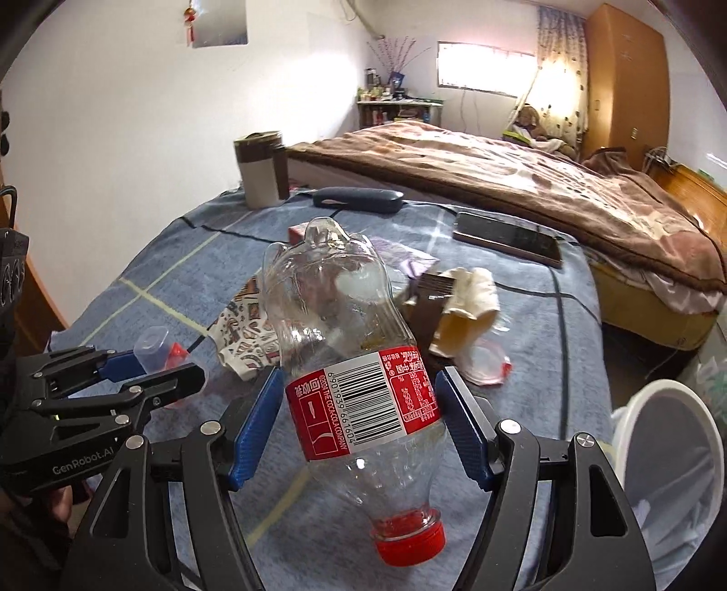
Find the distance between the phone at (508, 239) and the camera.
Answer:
Depth: 329 millimeters.
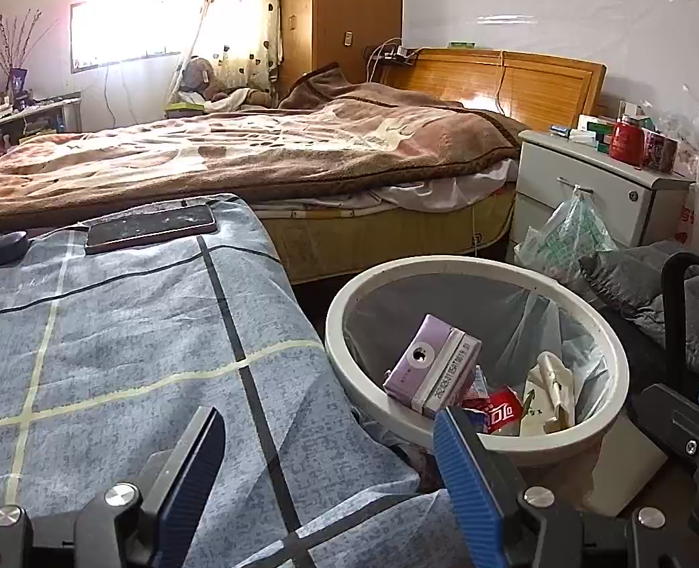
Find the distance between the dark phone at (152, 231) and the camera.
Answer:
Depth: 435 millimeters.
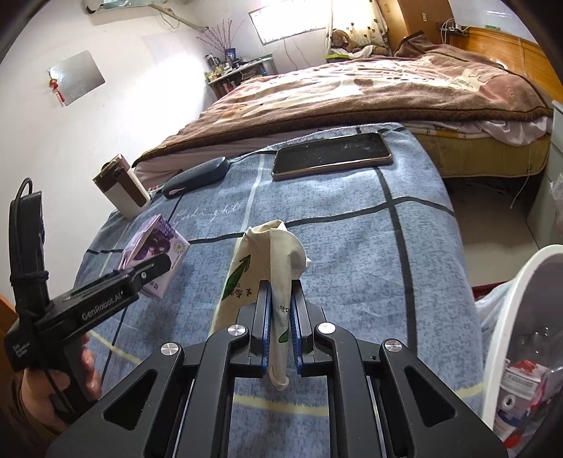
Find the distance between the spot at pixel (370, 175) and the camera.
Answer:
Depth: 210 millimeters.
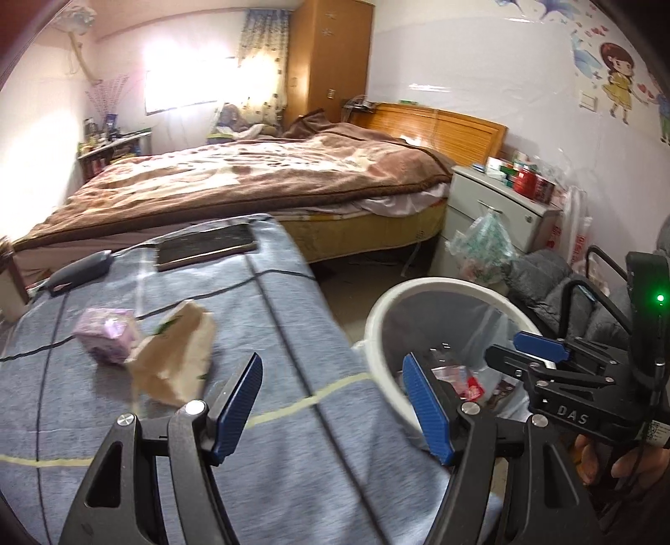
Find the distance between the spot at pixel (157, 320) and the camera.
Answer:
Depth: 236 millimeters.
